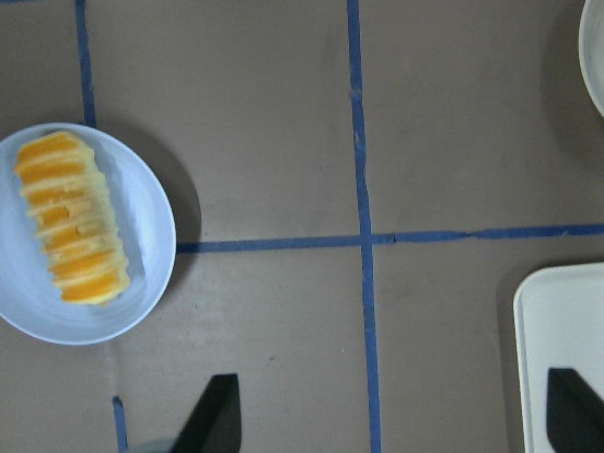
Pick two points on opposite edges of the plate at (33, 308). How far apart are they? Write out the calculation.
Physical size ≈ 19.9 cm
Opposite edges: (88, 127), (88, 344)
Apparent size = 344 - 127 = 217 px
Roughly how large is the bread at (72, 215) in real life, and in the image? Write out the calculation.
Physical size ≈ 15.1 cm
Opposite edges: (46, 136), (102, 303)
Apparent size = √((102 - 46)² + (303 - 136)²) = 176 px
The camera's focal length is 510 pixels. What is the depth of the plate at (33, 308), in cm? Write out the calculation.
Distance = focal length × physical size / apparent size = 510 × 19.9 / 217 = 46.8 cm
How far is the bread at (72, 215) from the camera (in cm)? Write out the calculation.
Distance = focal length × physical size / apparent size = 510 × 15.1 / 176 = 43.8 cm
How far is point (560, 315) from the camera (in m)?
0.456
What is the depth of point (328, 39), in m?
0.443
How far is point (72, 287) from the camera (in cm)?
43.2
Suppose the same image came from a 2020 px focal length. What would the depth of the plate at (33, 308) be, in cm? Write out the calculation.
Distance = focal length × physical size / apparent size = 2020 × 19.9 / 217 = 185.2 cm
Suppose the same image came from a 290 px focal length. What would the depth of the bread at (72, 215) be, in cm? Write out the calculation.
Distance = focal length × physical size / apparent size = 290 × 15.1 / 176 = 24.9 cm
